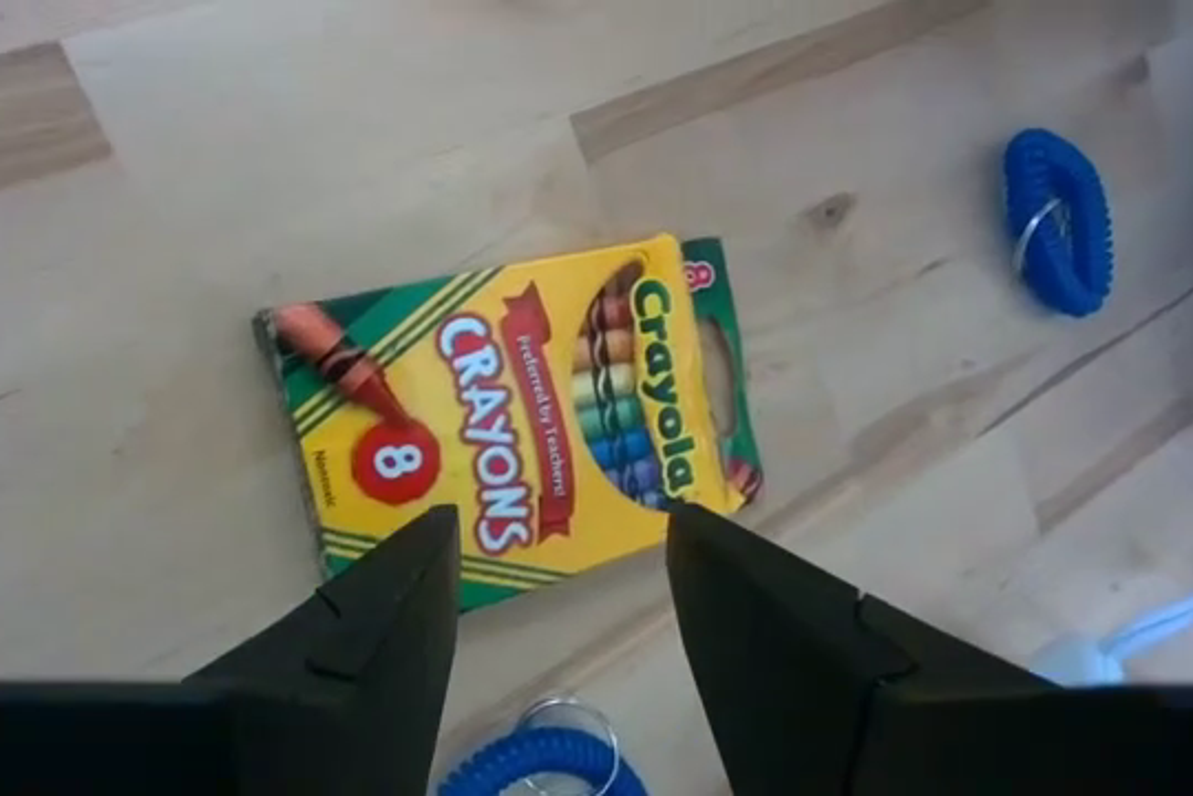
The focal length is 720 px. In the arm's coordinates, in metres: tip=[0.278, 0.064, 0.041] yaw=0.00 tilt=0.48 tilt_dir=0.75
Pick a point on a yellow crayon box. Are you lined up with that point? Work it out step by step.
Yellow crayon box: pixel (511, 421)
Going straight down, the gripper lands at: (479, 489)
Gap right in the image ≈ 0.008 m
Gap up in the image ≈ 0.014 m
Image right, in the arm's axes = (cos(yaw), sin(yaw)) = (cos(0.00), sin(0.00)) = (1.000, 0.000)
Image up, in the arm's axes = (-sin(yaw), cos(yaw)) = (0.000, 1.000)
Move = gap right * image right + gap up * image up = 0.008 * (1.000, 0.000) + 0.014 * (0.000, 1.000) = (0.008, 0.014) m
Goal = tip + move = (0.278, 0.064) + (0.008, 0.014) = (0.286, 0.078) m
Length of the move = sqrt(0.008^2 + 0.014^2) = 0.016 m
Lined up (within 0.02 m)? 0.016 < 0.02, so yes
